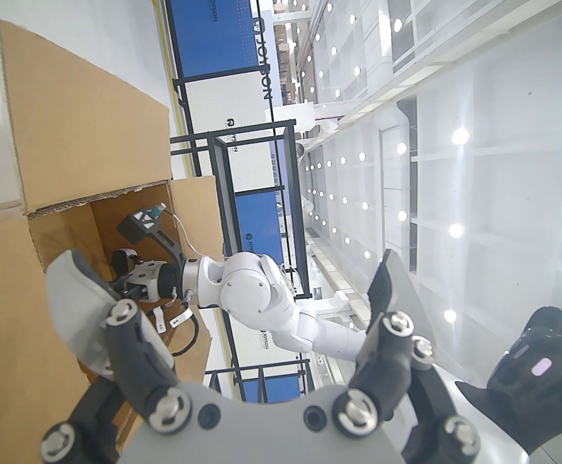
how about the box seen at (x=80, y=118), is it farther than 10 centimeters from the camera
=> yes
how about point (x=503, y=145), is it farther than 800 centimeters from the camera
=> no
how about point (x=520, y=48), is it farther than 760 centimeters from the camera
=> no
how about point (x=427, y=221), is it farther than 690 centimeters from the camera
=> no
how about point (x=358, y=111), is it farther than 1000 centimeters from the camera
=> no
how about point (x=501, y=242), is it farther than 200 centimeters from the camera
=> yes
